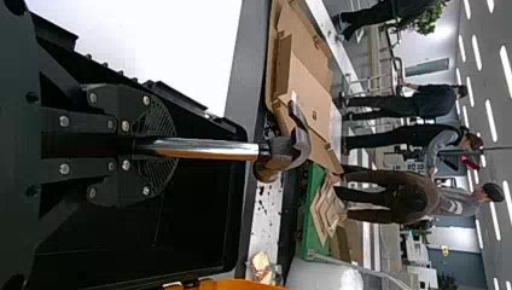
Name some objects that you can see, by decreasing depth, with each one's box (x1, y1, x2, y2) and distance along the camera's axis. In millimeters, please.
1. cardboard box: [266, 0, 343, 174]; 2769 mm
2. cardboard box: [319, 197, 332, 237]; 2588 mm
3. cardboard box: [309, 191, 327, 245]; 2357 mm
4. black plastic crate: [0, 2, 248, 289]; 352 mm

